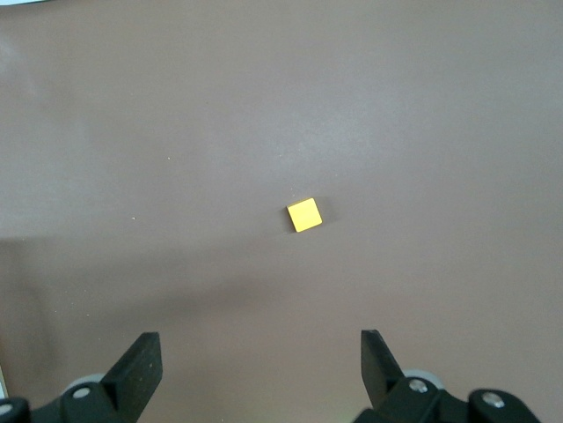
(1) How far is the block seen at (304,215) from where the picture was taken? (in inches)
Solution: 26.1
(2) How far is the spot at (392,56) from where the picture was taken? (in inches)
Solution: 25.8
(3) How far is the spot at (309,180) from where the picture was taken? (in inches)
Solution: 26.4
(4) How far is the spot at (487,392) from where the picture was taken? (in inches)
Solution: 3.8
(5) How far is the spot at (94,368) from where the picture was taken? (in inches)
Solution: 27.3
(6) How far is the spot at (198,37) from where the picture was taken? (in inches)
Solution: 25.4
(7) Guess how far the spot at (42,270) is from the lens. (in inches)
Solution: 26.6
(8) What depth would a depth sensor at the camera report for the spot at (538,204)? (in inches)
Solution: 26.9
